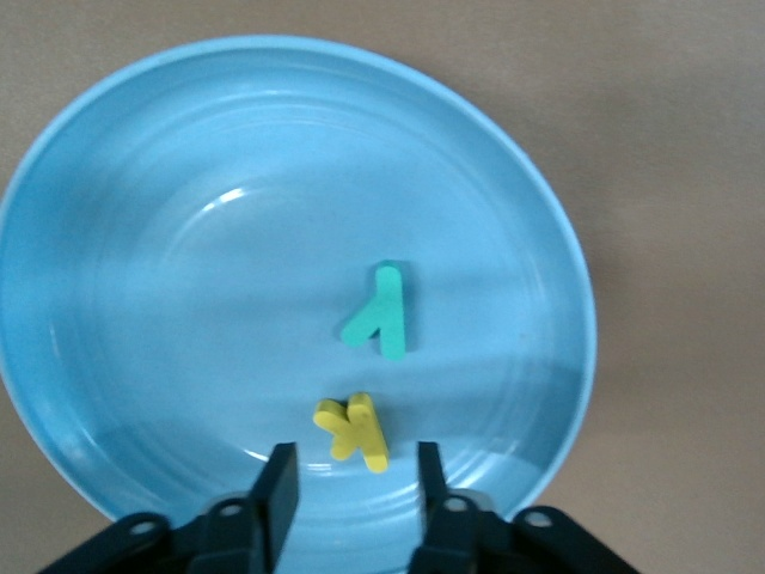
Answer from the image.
(1) from the fingertips, is the blue plate near (120,238) under 5 centimeters away
Solution: No
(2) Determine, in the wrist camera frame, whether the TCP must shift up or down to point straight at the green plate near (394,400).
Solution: Not found
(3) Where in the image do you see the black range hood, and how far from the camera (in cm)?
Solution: Black range hood not found
